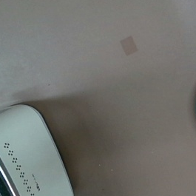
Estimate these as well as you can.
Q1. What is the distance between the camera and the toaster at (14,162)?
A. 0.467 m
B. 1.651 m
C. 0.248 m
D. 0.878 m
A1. A

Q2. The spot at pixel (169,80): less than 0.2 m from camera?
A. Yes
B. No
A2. B

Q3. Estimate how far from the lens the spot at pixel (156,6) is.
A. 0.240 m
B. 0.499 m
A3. B

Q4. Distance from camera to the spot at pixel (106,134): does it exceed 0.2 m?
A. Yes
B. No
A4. A

